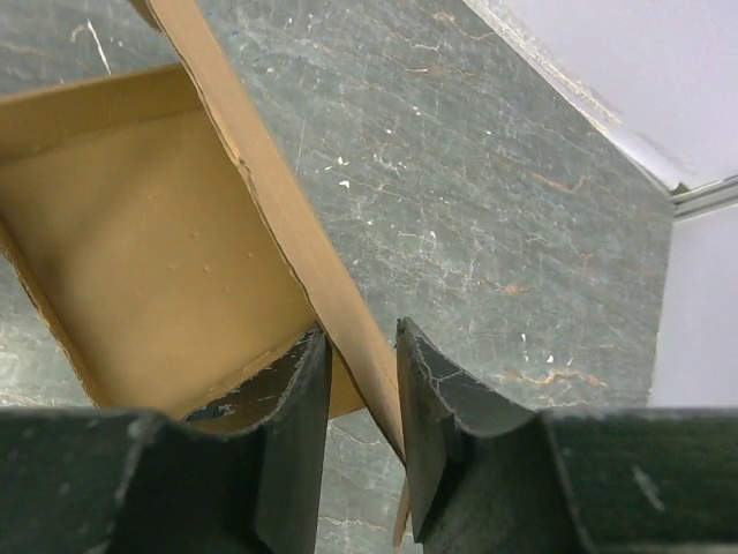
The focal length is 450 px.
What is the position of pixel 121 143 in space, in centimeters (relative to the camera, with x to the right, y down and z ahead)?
(-19.7, -10.7, 35.5)

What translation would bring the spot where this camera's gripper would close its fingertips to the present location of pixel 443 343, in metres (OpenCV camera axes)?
(0.079, 0.050, 0.315)

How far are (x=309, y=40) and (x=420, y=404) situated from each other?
0.475 metres

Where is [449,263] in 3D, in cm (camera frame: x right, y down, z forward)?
(8.7, -1.6, 49.1)

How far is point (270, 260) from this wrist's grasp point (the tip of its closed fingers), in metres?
0.252

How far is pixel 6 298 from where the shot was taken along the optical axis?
306mm

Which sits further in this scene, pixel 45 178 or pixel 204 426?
pixel 45 178

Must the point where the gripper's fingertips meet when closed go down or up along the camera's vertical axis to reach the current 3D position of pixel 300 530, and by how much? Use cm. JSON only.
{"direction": "down", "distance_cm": 3.0}

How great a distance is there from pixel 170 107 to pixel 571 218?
0.501 m

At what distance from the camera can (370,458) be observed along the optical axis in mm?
402

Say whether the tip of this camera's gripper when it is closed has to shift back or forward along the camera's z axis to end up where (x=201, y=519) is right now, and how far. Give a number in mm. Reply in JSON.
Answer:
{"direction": "back", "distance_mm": 108}

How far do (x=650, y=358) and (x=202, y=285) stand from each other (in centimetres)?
59.6

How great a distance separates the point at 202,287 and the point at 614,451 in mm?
359

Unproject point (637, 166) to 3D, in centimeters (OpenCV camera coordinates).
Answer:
(42.8, -17.8, 71.1)

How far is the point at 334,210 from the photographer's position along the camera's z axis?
43.9 centimetres

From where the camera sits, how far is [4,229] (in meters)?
0.309

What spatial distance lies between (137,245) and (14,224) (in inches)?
3.13

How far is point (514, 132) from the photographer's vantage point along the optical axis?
1.937 ft

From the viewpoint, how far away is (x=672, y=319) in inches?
25.91

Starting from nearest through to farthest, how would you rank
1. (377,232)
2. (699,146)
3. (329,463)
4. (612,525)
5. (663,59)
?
(612,525), (329,463), (377,232), (663,59), (699,146)

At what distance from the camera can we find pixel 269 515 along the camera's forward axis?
64 mm

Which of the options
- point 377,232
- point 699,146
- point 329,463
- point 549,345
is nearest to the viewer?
point 329,463

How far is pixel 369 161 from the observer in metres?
0.472

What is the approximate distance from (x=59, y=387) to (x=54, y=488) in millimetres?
344

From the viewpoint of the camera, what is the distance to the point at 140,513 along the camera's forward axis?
0.102 ft

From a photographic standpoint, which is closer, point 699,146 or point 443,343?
point 443,343

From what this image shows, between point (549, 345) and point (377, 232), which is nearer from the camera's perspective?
point (377, 232)
